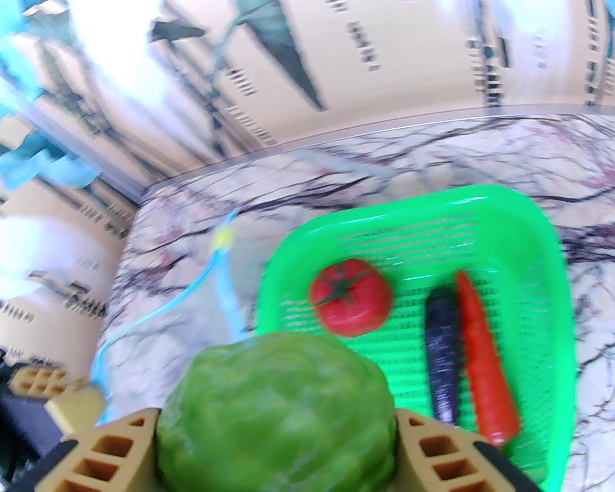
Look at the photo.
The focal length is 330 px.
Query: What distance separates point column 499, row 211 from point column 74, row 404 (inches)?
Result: The distance is about 13.0 inches.
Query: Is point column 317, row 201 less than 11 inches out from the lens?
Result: no
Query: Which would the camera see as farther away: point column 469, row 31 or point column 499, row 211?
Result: Point column 469, row 31 is deeper.
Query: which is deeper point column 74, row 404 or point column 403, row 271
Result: Point column 403, row 271, I'd say.
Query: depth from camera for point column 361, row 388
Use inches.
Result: The camera is 2.8 inches from point column 361, row 388.
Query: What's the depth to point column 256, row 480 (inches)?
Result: It's 2.2 inches away.
